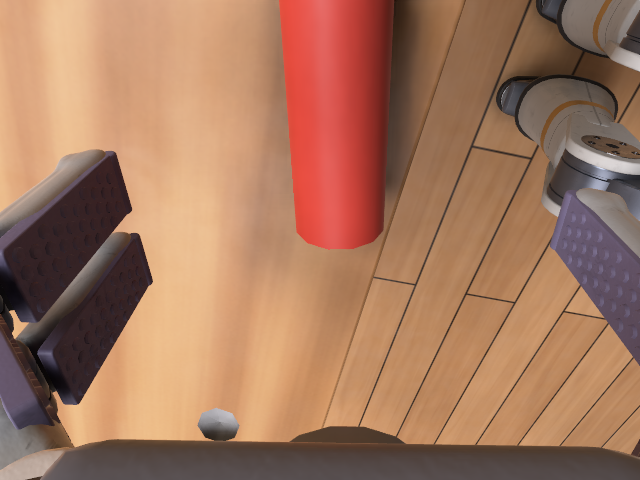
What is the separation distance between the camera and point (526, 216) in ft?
3.355

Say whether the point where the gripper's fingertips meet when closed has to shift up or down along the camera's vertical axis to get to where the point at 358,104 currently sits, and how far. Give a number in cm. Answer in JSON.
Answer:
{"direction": "up", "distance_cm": 3.2}

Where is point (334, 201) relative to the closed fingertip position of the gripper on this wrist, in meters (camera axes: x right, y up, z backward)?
(-0.002, 0.006, -0.012)

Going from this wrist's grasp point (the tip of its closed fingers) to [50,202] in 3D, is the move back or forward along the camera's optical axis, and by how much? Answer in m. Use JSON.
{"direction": "back", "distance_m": 0.034}

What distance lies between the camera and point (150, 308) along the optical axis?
21.5 cm

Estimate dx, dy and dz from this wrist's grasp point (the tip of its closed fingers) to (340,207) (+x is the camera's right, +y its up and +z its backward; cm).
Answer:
(0.0, 0.4, -1.3)

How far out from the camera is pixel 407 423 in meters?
1.441

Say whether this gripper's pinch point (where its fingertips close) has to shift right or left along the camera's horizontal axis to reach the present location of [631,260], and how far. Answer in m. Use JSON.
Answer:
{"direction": "right", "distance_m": 0.060}

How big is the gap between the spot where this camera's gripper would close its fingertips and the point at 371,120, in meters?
0.030

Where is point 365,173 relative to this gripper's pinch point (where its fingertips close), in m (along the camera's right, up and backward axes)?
(0.008, 0.014, -0.009)

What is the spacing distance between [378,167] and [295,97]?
0.033m

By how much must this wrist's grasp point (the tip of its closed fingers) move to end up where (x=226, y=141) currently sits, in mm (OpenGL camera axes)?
(-41, 30, -36)

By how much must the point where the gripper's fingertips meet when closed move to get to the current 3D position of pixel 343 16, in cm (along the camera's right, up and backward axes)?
(-0.1, 5.0, 1.7)

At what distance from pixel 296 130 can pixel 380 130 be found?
2.5 cm

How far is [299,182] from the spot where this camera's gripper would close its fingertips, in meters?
0.024

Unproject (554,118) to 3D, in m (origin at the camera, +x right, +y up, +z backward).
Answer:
(0.355, 0.184, -0.696)

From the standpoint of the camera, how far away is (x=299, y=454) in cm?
2.2

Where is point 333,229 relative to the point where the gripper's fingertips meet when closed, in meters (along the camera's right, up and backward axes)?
(-0.002, -0.003, -0.018)

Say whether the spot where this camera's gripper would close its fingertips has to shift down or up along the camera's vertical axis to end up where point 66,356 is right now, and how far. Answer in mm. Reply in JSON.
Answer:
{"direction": "down", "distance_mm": 32}

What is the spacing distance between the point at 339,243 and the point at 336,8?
7.0cm
